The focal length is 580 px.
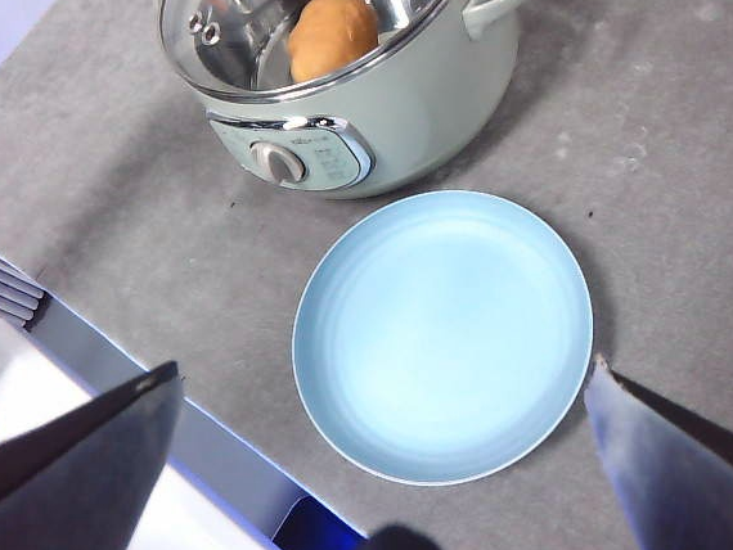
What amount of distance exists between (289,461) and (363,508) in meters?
0.062

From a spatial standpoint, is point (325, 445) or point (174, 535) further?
point (174, 535)

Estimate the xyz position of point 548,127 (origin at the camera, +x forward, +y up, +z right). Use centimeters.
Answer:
(43.1, 11.1, 13.7)

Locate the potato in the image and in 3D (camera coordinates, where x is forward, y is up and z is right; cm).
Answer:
[334, 31], at (40.3, 17.0, -2.2)

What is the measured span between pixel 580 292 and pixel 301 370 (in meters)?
0.193

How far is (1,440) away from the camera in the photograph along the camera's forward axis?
522mm

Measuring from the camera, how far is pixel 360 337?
1.365ft

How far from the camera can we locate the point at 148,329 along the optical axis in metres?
0.499

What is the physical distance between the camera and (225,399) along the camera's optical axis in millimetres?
444

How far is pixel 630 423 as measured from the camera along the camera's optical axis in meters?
0.111

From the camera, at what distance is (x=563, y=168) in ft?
1.355

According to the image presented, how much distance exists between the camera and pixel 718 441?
0.308 feet

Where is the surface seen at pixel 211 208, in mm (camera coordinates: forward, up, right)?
(528, 60, -139)

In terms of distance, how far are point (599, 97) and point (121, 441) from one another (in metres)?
0.418

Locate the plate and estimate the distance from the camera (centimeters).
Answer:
[444,334], 39.3 centimeters

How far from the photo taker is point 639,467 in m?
0.109

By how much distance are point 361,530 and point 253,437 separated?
0.341 ft

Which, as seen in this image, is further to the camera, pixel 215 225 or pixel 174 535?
pixel 215 225

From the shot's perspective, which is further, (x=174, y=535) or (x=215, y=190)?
(x=215, y=190)
